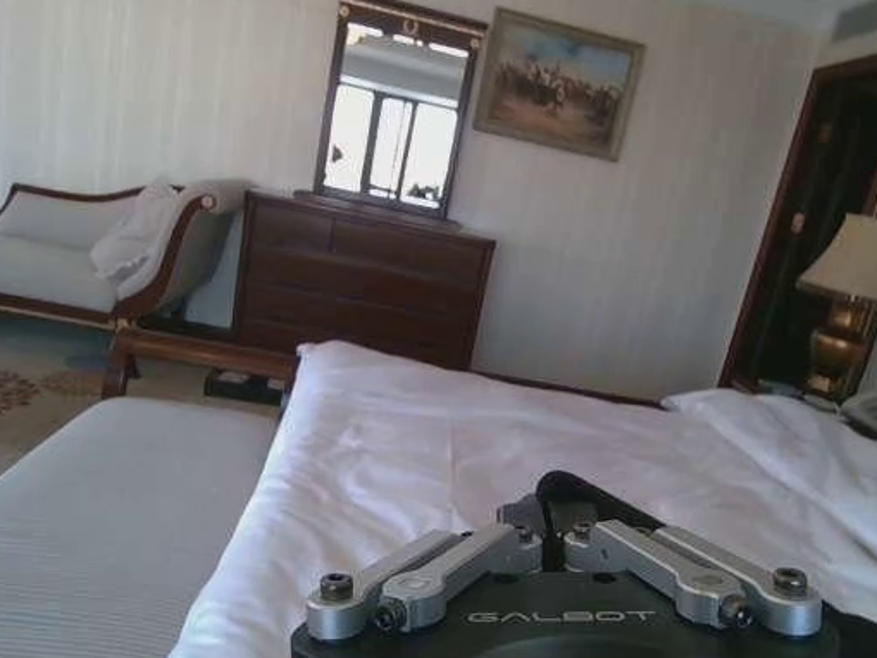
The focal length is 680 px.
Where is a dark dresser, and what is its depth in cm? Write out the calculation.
Position in the image: (366, 290)
Edges: (241, 268), (483, 298)
Apparent span = sqrt((483 - 241)^2 + (298 - 268)^2) = 244 px
True span: about 113.3 cm
Distance from the camera = focal length * true span / apparent span = 680 * 113.3 / 244 = 315.8 cm
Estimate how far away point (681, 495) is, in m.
1.323
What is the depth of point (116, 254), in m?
3.006
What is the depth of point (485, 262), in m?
3.247
